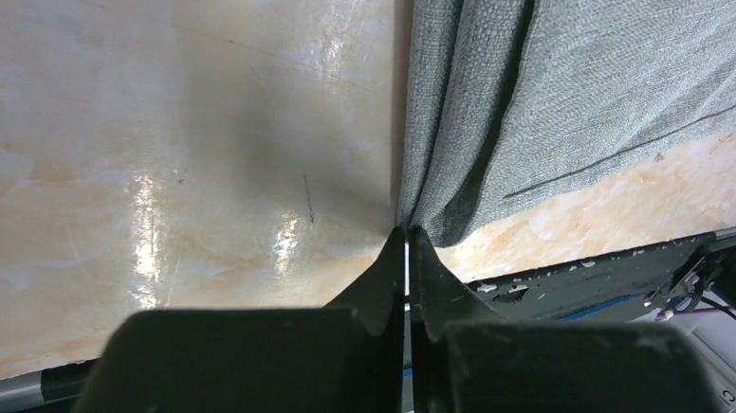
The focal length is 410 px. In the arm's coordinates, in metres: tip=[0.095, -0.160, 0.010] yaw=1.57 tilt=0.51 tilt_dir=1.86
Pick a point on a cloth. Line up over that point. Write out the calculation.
Cloth: pixel (590, 60)
Where the gripper would land: (403, 231)
Gap right in the picture ~ 0.070 m
Gap up in the picture ~ 0.054 m
Picture right, in the arm's axes = (cos(yaw), sin(yaw)) = (cos(1.57), sin(1.57)) = (0.001, 1.000)
Picture up, in the arm's axes = (-sin(yaw), cos(yaw)) = (-1.000, 0.001)
Move = gap right * picture right + gap up * picture up = 0.070 * (0.001, 1.000) + 0.054 * (-1.000, 0.001) = (-0.054, 0.070) m
New position = tip + move = (0.095, -0.160) + (-0.054, 0.070) = (0.041, -0.090) m
Length of the move = sqrt((-0.054)**2 + 0.070**2) = 0.088 m
Already lined up (within 0.02 m)? 0.088 >= 0.02, so no
